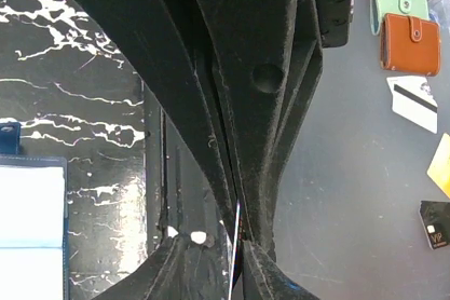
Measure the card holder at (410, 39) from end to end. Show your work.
Real size ≈ 8.3 cm
Opposite edges: (407, 71), (414, 17)
Size in the image = sqrt((414 - 407)^2 + (71 - 17)^2) = 54 px
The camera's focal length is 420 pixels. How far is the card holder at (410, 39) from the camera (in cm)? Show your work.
Distance from the camera = focal length * real size / size in the image = 420 * 8.3 / 54 = 64.6 cm
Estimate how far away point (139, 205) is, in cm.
41.1
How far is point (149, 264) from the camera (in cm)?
11.4
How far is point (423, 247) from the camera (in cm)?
54.8
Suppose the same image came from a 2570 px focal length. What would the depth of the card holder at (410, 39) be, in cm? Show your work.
Distance from the camera = focal length * real size / size in the image = 2570 * 8.3 / 54 = 395.0 cm
